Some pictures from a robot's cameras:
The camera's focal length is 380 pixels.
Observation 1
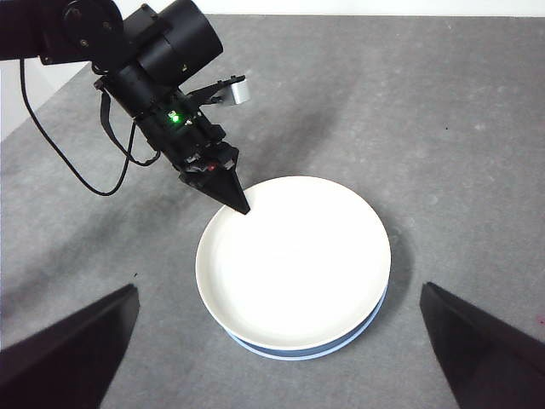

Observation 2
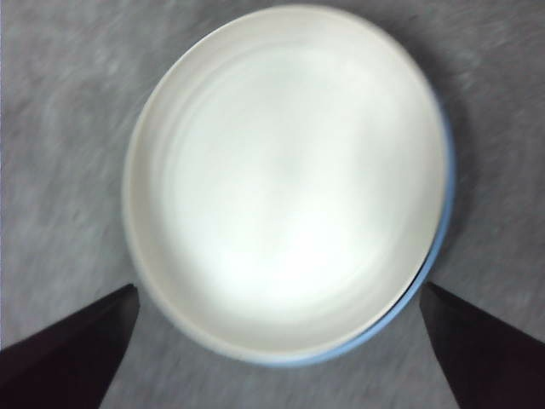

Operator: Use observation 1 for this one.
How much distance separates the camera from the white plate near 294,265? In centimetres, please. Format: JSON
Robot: {"estimate_cm": 42.8}
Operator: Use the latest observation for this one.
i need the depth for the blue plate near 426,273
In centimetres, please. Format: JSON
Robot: {"estimate_cm": 19.7}
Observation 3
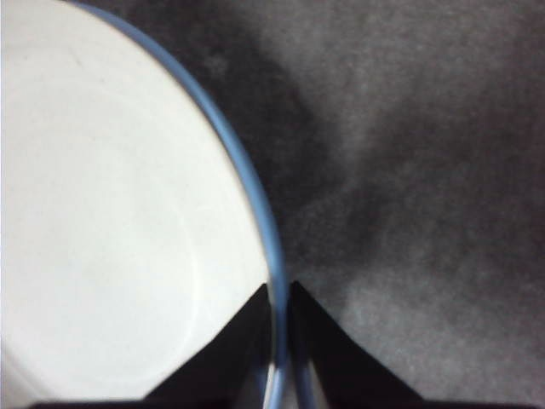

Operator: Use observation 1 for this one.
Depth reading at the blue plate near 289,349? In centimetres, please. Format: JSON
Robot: {"estimate_cm": 35.9}
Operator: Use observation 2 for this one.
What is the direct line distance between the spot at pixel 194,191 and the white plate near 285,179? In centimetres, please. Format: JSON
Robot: {"estimate_cm": 7.1}
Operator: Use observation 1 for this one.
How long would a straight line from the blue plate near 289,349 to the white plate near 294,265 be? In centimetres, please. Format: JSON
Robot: {"estimate_cm": 9.7}
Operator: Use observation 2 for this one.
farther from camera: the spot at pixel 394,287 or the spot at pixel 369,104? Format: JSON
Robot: {"estimate": "spot at pixel 369,104"}
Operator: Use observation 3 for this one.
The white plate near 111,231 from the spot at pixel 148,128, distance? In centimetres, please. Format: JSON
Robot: {"estimate_cm": 4.9}
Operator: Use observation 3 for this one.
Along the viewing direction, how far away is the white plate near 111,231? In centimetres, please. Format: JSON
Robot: {"estimate_cm": 16.1}
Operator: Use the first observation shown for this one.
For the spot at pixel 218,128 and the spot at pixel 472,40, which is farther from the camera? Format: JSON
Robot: {"estimate": "spot at pixel 472,40"}
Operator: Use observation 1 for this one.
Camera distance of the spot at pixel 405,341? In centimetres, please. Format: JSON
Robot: {"estimate_cm": 37.4}
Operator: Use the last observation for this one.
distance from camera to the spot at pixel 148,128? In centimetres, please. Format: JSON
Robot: {"estimate_cm": 13.9}
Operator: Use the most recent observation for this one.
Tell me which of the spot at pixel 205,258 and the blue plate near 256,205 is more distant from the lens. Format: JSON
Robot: {"estimate": "spot at pixel 205,258"}
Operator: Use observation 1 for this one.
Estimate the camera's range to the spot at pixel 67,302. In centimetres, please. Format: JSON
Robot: {"estimate_cm": 48.7}
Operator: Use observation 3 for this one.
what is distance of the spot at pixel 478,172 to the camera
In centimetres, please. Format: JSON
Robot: {"estimate_cm": 10.4}
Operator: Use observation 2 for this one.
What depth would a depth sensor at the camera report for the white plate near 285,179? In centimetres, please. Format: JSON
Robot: {"estimate_cm": 25.6}
